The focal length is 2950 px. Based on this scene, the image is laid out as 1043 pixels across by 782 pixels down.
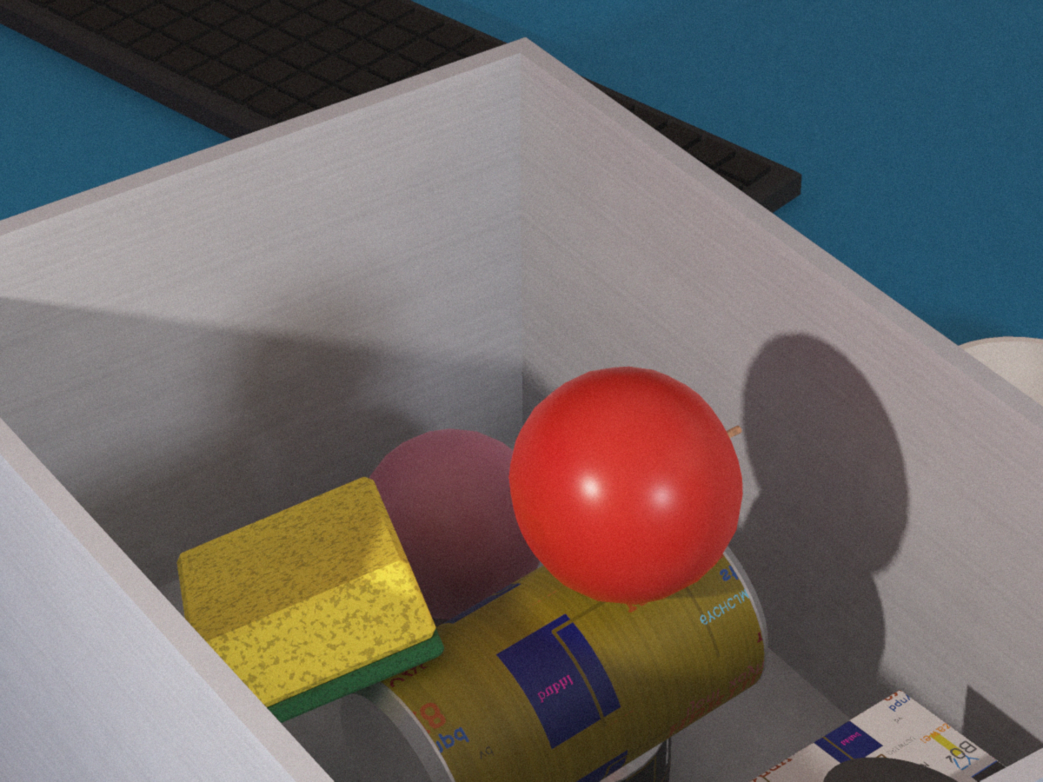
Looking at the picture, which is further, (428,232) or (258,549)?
(428,232)

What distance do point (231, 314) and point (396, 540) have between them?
15.5 cm

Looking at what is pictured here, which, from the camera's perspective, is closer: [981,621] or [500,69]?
[981,621]

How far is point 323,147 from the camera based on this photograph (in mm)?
998

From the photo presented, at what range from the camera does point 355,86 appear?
1.310 meters

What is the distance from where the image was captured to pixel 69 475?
3.296 ft

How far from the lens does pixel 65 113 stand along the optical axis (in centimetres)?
132.6

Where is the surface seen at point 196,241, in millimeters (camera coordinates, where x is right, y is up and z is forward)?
(-109, 50, 986)

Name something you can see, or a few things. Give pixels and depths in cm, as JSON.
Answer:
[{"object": "sponge", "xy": [310, 600], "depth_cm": 86.2}, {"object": "can", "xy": [560, 683], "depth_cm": 87.6}]

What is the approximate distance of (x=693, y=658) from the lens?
35.27 inches

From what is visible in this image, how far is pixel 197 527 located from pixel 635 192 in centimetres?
20.1

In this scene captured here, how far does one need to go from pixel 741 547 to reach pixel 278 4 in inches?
18.19

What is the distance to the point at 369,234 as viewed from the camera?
1030 millimetres

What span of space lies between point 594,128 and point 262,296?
0.128 meters

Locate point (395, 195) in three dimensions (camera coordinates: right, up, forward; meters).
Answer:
(-0.044, 0.068, 1.028)

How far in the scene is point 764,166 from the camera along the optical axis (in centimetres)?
125.5

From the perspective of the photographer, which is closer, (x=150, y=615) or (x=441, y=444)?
(x=150, y=615)

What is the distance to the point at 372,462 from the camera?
1088 mm
